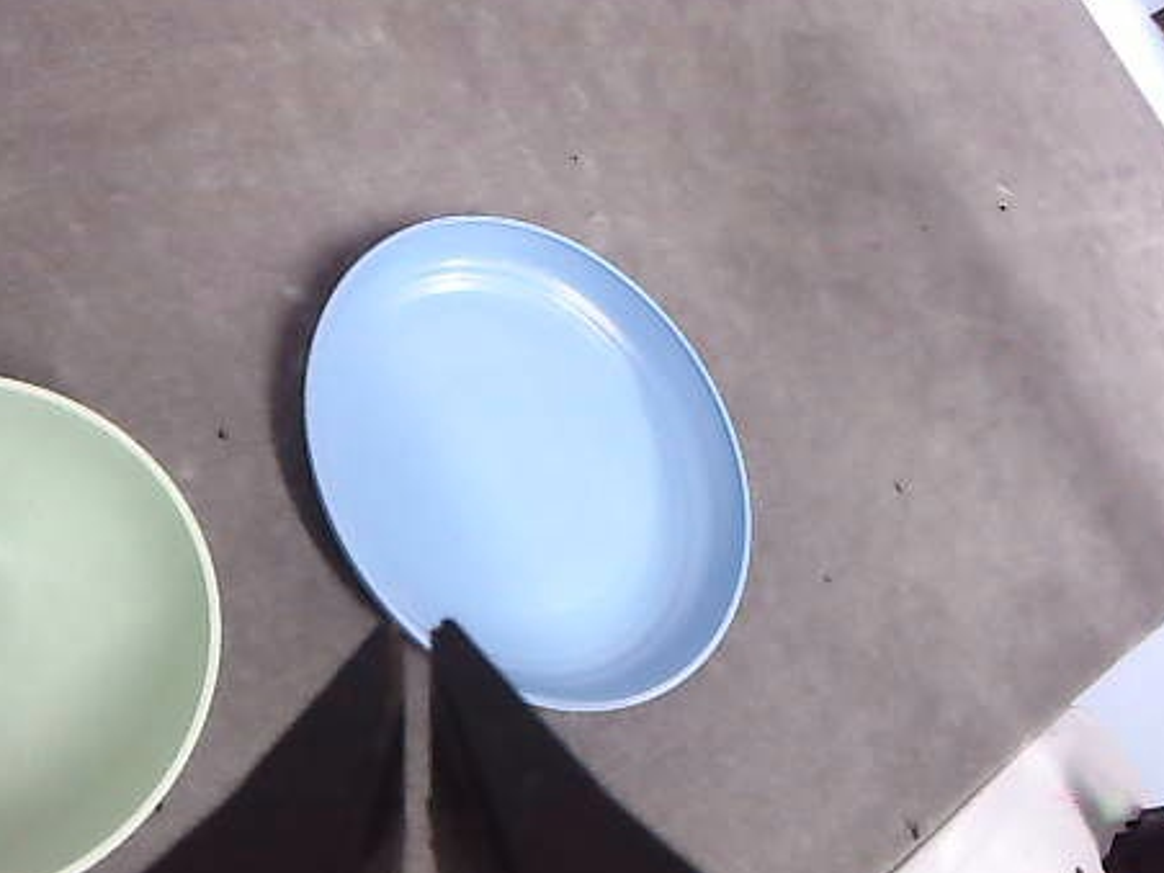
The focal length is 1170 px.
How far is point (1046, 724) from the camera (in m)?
0.556
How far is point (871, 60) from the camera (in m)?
0.739
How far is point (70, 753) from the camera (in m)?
0.337
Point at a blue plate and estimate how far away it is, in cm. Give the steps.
Pixel: (521, 441)
Opposite edges: (388, 237), (666, 689)
Apparent size = sqrt((666 - 388)**2 + (689 - 237)**2) = 531 px
True size ~ 20.0 cm
Depth = focal length * true size / apparent size = 1170 * 20.0 / 531 = 44.1 cm
